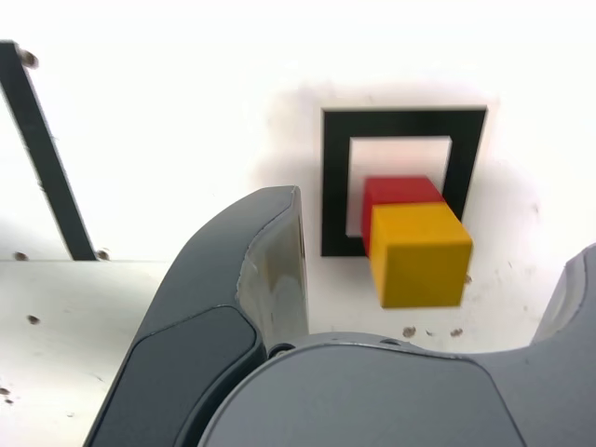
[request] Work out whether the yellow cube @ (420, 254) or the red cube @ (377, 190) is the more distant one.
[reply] the red cube
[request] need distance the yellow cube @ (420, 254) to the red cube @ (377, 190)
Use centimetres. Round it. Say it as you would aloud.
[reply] six centimetres
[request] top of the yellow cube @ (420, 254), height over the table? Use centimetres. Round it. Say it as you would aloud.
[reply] eight centimetres
